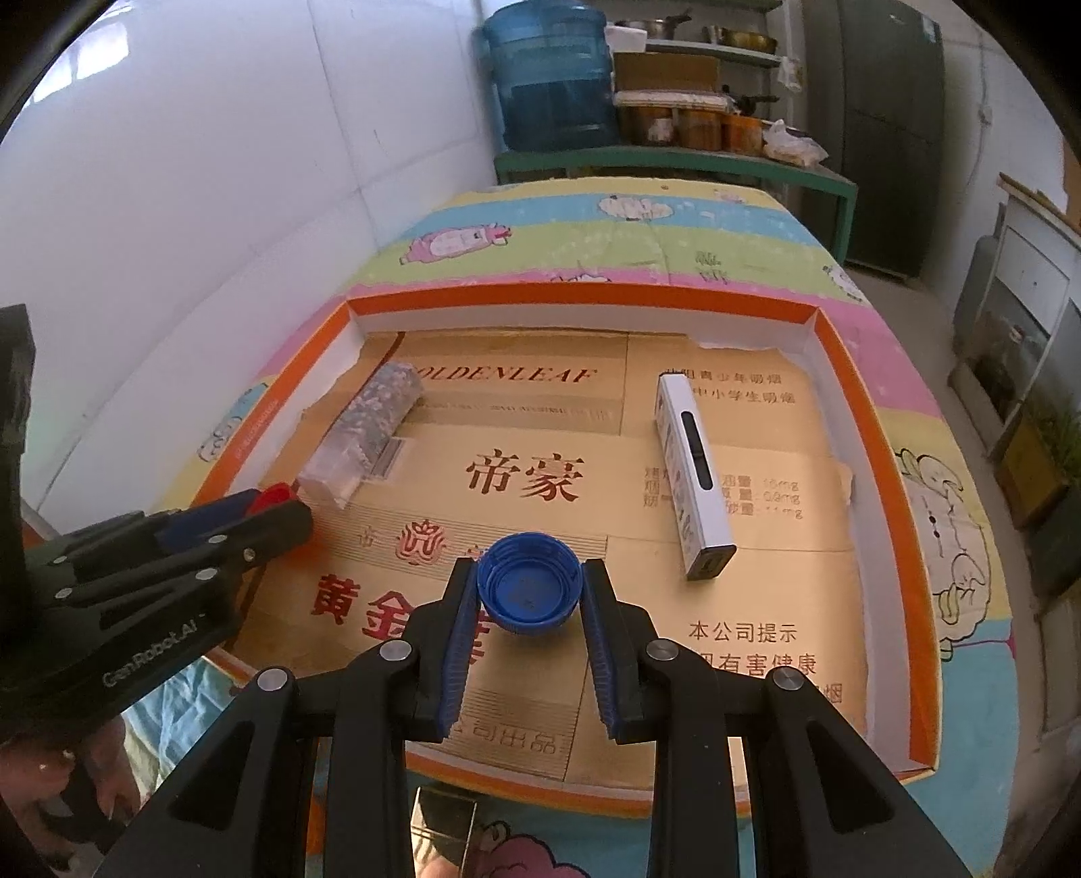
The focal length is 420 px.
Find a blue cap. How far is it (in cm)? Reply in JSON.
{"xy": [529, 591], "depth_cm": 11.8}
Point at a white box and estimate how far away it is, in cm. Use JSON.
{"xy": [693, 476], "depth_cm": 13.1}
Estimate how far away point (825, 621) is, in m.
0.114
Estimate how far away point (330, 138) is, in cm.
30.6
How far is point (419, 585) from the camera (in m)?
0.146
